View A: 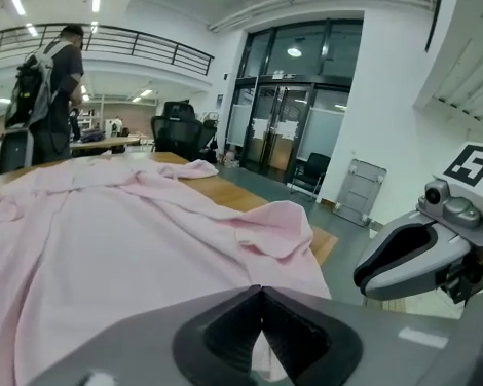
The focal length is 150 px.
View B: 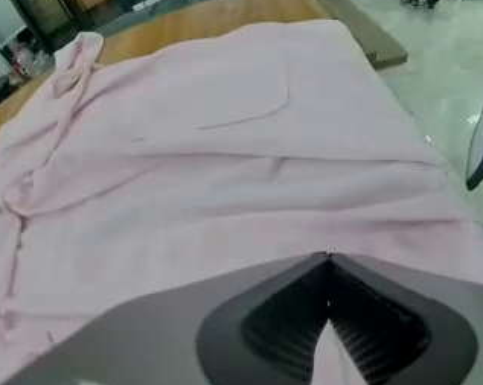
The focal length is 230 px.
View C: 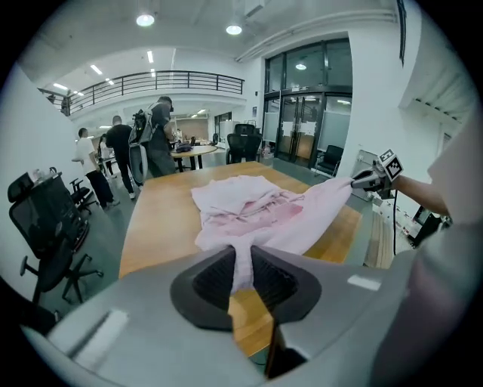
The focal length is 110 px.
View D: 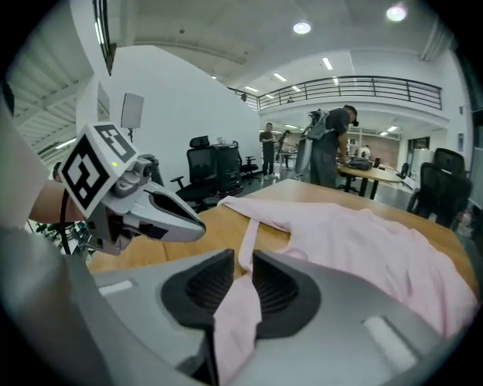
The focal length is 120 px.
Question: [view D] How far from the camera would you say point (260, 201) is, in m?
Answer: 0.46m

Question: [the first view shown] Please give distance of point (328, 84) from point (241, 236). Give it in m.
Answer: 4.07m

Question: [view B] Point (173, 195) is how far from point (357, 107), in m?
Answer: 0.19m

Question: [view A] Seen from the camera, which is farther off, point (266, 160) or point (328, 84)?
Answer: point (266, 160)

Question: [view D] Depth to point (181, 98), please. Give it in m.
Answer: 1.89m

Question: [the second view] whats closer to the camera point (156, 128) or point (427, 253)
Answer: point (427, 253)

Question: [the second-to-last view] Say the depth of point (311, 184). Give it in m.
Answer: 2.67m

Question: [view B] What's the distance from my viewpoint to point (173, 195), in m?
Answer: 0.21m

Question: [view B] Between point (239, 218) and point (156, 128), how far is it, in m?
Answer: 0.15m

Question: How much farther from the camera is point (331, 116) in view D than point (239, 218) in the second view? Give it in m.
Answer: 0.72m

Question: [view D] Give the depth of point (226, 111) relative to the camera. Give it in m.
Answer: 2.74m

